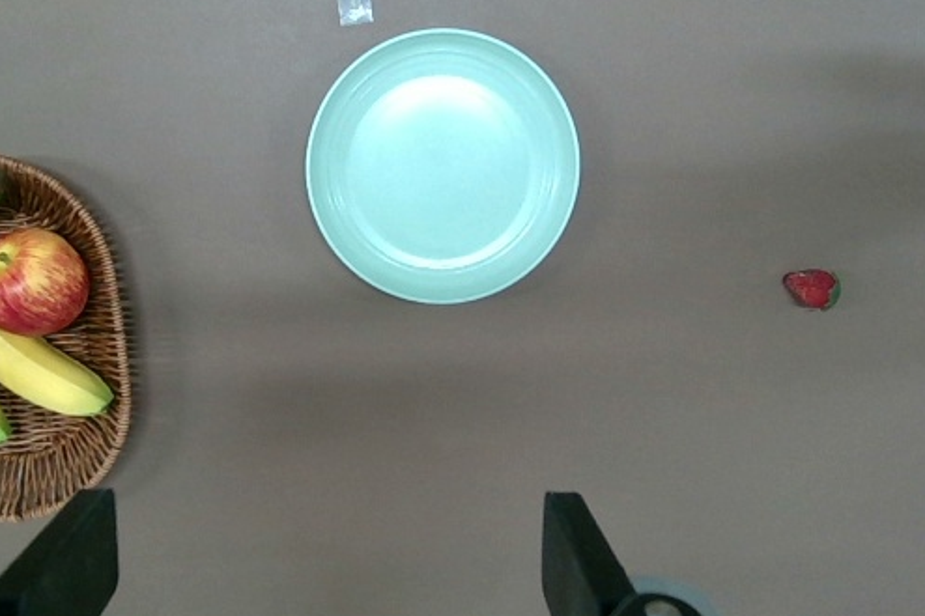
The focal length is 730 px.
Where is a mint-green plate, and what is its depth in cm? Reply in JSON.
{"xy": [443, 165], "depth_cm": 54.1}
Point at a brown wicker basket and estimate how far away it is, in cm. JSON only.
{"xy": [83, 460], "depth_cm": 55.3}
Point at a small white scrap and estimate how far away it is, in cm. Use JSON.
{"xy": [354, 4], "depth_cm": 52.9}
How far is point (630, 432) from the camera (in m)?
0.574
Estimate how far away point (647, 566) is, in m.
0.589
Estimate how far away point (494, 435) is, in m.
0.574
